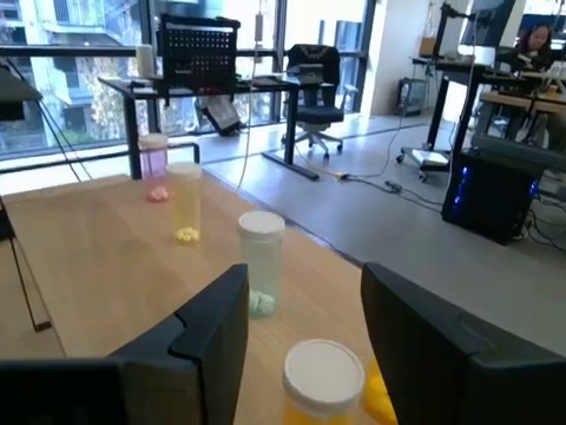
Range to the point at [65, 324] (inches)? 8.4 inches
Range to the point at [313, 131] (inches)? 147.8 inches
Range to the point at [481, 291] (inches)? 76.4 inches
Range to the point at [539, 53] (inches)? 103.6 inches
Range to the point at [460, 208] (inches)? 101.1 inches
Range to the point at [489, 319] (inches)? 68.8 inches
